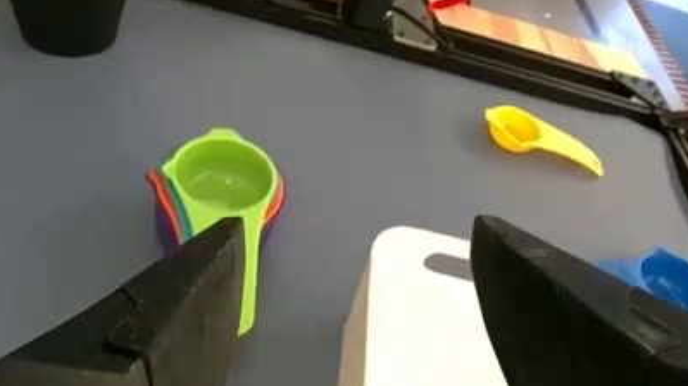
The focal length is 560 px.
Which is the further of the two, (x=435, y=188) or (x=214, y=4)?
(x=214, y=4)

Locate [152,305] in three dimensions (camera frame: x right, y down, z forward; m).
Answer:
(-0.024, 0.014, 0.072)

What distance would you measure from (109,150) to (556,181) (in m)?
0.41

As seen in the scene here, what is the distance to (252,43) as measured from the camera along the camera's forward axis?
577 mm

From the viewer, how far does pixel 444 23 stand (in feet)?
2.34

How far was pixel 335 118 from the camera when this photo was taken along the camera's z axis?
52.8 cm

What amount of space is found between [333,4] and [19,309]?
1.532 ft

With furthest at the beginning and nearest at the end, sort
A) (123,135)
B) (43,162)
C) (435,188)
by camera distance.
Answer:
1. (435,188)
2. (123,135)
3. (43,162)

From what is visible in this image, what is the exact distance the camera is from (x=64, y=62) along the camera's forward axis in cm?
47.7

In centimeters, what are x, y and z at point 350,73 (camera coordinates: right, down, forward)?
(0.6, -12.6, 59.0)

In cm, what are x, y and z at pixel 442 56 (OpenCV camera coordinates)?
(11.0, -15.6, 63.9)

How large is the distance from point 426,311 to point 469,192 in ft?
0.50

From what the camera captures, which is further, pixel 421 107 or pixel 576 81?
pixel 576 81

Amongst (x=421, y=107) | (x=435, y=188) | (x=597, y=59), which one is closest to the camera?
(x=435, y=188)

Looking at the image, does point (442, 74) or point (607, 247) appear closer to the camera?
point (607, 247)

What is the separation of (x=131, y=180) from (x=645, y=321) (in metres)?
0.39

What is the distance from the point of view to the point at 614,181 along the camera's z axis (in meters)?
0.58

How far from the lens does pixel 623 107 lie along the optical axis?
682mm

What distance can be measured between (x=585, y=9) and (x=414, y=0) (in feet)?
11.01

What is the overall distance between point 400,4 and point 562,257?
590mm

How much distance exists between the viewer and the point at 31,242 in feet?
1.16

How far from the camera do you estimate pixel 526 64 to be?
70.3 cm

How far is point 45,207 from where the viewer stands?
37.3cm
